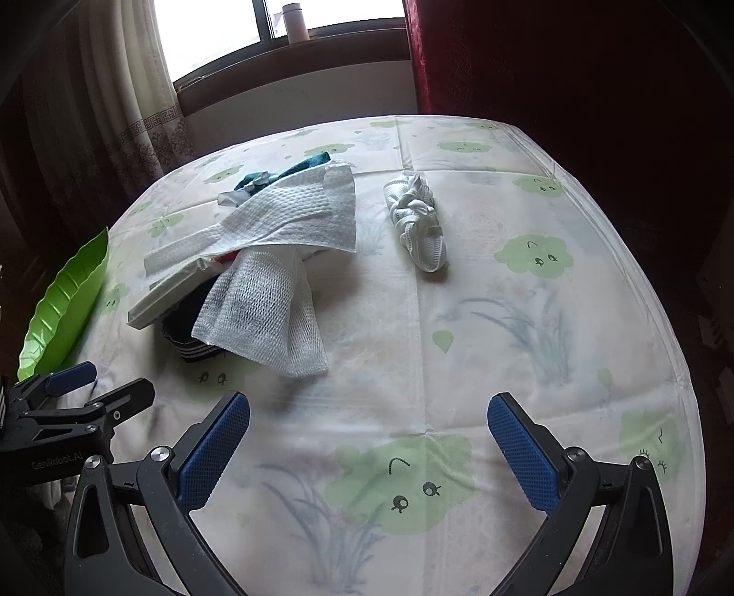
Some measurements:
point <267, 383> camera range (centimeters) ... 14
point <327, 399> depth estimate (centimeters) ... 14
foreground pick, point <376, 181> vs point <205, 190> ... point <376, 181>
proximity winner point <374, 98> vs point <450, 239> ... point <450, 239>
